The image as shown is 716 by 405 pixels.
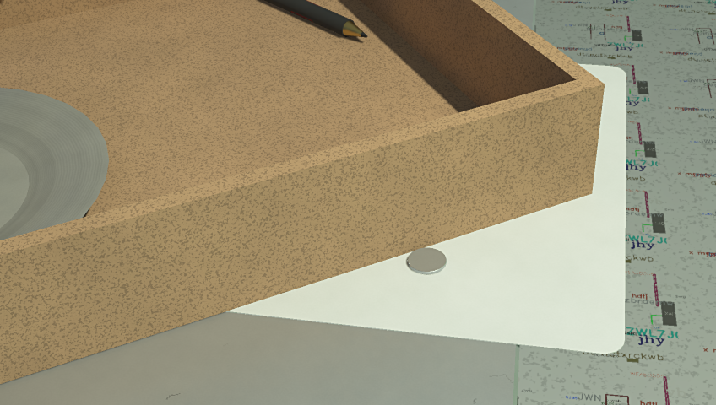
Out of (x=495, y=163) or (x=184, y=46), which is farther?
(x=184, y=46)

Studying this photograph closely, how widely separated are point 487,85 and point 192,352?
277 millimetres

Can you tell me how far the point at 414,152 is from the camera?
0.58 m

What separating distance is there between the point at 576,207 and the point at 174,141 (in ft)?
0.85

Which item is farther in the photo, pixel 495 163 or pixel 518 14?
pixel 518 14

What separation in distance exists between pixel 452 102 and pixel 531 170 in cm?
13.2

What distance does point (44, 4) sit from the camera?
2.803 feet

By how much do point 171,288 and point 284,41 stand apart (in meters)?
0.31

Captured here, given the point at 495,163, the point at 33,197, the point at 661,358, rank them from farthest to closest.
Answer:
the point at 661,358 > the point at 33,197 > the point at 495,163

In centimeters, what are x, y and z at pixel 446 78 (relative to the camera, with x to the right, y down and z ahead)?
(6.2, -8.6, 76.5)

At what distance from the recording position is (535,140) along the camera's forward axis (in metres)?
0.61

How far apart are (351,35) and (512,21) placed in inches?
6.74

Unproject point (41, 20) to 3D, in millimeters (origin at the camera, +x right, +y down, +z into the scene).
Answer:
(-248, -143, 860)

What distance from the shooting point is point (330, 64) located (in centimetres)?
78.7

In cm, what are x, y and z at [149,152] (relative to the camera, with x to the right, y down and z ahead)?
(-13.3, -3.2, 70.1)

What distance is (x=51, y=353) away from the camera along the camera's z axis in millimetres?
544

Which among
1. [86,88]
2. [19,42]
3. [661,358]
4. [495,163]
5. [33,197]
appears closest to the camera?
[495,163]

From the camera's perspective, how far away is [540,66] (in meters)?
0.65

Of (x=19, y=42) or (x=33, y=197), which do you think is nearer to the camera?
(x=33, y=197)

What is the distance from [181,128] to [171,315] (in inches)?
7.58

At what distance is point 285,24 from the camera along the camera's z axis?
2.758 feet

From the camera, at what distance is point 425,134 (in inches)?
22.58

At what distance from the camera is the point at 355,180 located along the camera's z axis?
0.57 meters
